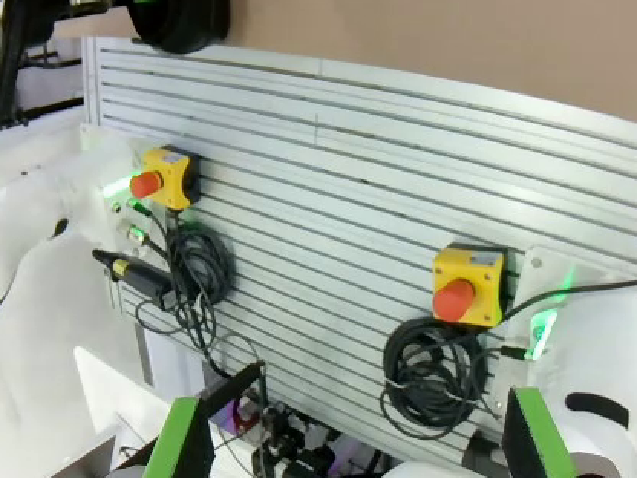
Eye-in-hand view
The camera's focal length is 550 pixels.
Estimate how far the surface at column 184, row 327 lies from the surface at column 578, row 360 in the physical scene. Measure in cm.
72.5 cm
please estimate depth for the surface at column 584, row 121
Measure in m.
0.511 m
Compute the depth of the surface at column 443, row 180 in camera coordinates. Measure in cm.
62.8 cm
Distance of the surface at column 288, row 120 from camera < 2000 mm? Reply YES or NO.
YES
